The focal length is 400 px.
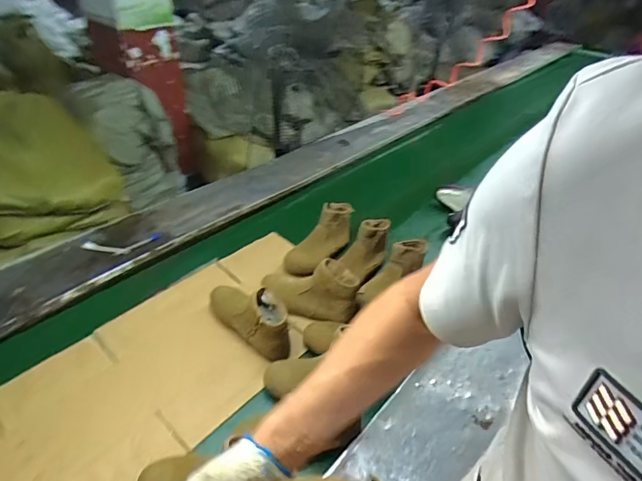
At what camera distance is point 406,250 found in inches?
43.32

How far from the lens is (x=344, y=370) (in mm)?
446

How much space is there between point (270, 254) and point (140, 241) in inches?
16.65

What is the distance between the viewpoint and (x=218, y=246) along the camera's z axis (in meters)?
1.338

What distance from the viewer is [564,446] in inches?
8.70

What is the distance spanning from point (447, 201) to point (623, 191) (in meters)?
1.349

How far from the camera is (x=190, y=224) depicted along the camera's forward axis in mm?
1287

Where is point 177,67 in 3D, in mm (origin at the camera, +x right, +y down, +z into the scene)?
(-810, -974, 2271)

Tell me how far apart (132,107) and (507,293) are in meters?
2.198

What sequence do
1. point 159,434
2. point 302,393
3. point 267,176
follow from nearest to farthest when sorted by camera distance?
point 302,393
point 159,434
point 267,176

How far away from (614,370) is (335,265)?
0.860 m

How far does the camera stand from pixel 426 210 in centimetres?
146.4

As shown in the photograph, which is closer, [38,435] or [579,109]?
[579,109]

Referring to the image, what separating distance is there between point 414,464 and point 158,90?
233.2 centimetres

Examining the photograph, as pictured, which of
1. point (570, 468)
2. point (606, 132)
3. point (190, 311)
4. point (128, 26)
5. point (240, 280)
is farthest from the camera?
point (128, 26)

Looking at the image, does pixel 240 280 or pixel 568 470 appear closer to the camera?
pixel 568 470

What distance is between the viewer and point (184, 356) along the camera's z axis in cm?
99.0

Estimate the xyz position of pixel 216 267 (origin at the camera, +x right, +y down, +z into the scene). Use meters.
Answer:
(-0.307, 0.081, 1.186)

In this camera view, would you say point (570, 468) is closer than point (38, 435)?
Yes

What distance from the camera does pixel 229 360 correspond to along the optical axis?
3.266 ft

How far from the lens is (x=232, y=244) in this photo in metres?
1.372

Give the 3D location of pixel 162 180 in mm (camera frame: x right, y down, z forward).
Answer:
(-881, -334, 2244)

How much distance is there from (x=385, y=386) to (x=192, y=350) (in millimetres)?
675
